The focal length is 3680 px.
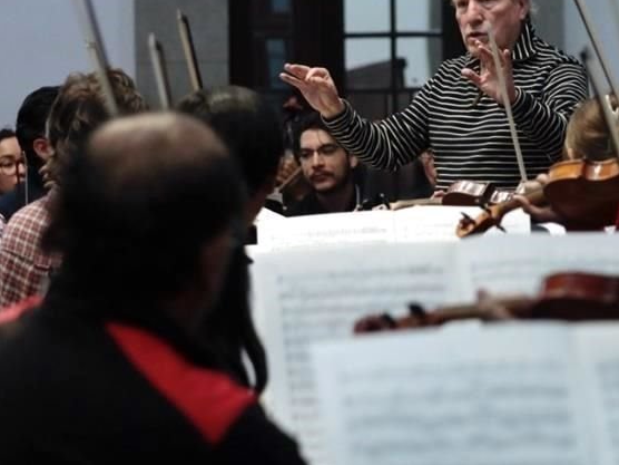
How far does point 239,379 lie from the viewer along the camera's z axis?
3.91 metres

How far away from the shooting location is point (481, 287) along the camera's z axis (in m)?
3.96

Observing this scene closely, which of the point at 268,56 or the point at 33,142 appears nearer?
the point at 33,142

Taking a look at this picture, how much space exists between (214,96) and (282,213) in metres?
5.15

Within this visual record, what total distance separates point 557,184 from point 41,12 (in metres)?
8.76

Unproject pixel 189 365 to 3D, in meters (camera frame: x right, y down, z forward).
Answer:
(-0.10, 0.11, 3.11)

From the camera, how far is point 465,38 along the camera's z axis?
7.20 meters

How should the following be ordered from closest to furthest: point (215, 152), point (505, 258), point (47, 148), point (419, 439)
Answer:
point (419, 439) < point (215, 152) < point (505, 258) < point (47, 148)

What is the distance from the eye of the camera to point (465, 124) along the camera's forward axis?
7247mm

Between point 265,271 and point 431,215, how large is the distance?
2.20 metres

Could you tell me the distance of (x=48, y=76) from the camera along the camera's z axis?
1454cm

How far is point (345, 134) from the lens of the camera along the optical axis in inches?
285

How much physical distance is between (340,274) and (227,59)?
10711 mm

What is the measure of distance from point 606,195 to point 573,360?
334 centimetres

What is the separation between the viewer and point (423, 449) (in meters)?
2.59

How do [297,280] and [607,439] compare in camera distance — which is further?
[297,280]

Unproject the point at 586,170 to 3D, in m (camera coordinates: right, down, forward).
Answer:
(0.45, -0.10, 5.97)

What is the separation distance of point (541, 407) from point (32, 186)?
5298 millimetres

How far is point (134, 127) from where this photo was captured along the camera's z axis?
125 inches

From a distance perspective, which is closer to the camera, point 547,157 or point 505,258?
point 505,258

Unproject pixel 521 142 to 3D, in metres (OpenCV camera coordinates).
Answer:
(0.41, -0.17, 7.08)

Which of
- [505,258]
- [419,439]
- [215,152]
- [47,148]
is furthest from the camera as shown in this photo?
[47,148]

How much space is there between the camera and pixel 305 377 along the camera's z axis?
3951 mm
